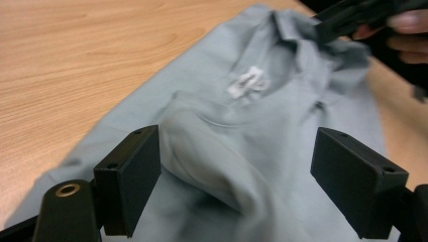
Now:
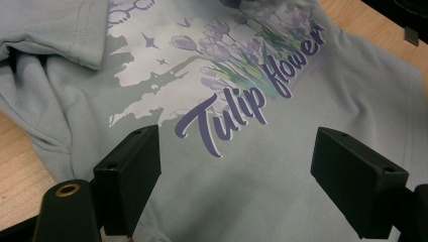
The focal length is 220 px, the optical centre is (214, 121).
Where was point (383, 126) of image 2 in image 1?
hidden
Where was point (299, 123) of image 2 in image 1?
hidden
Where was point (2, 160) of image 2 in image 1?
hidden
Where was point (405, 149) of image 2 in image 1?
hidden
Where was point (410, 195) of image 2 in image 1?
on the gripper
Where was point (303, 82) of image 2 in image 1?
hidden
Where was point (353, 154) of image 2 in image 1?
on the gripper
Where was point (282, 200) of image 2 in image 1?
out of view
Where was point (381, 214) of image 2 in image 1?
on the gripper
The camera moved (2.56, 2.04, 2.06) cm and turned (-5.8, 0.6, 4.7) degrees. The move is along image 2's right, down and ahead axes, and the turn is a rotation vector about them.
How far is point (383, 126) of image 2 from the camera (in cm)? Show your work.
Match in image 1: hidden, so can't triangulate
Estimated depth ≈ 20.5 cm
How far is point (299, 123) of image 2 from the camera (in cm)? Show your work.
Match in image 1: hidden, so can't triangulate
Estimated depth ≈ 17.9 cm
